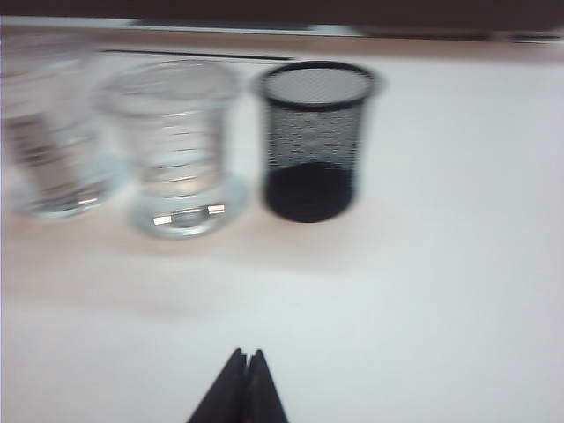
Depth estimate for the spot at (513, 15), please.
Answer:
25.4 inches
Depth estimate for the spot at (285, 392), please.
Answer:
8.3 inches
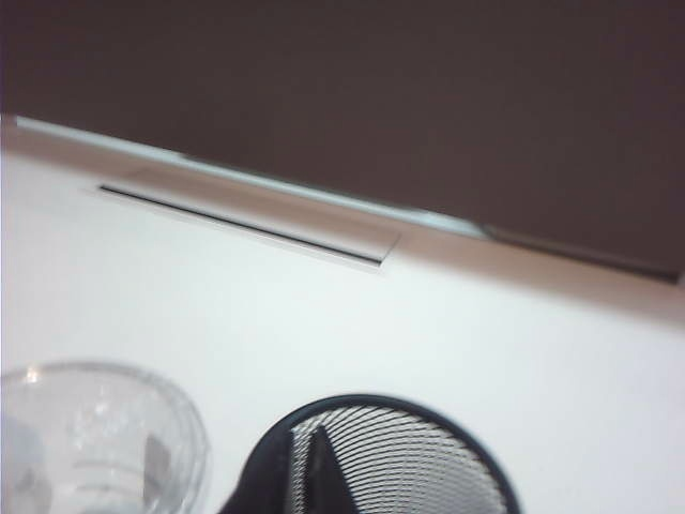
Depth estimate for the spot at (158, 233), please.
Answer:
20.4 inches
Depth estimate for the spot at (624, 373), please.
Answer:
15.5 inches
